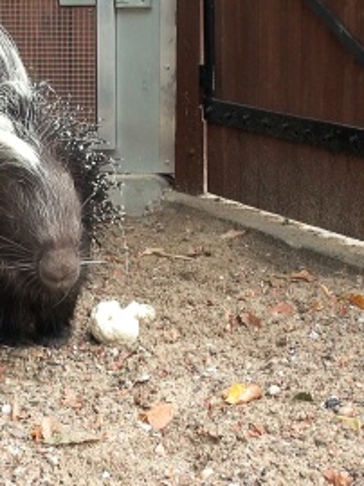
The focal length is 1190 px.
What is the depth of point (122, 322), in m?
3.42
